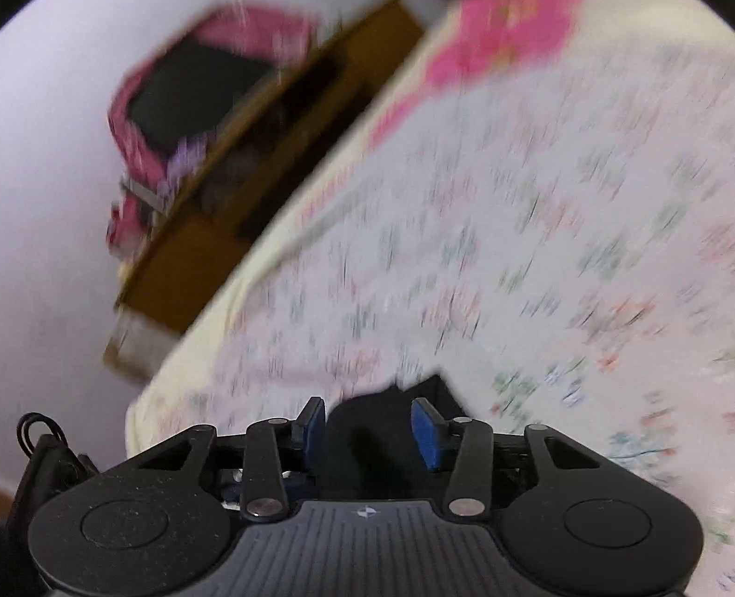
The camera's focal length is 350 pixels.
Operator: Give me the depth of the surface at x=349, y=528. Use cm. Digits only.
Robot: 4.7
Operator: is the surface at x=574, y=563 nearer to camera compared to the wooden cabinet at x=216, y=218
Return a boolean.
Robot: true
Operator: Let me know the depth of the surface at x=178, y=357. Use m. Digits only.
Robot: 0.479
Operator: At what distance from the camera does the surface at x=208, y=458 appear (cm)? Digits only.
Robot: 6.9
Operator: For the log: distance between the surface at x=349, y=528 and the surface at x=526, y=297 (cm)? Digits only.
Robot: 19.3
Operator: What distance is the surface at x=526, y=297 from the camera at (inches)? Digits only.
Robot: 8.0
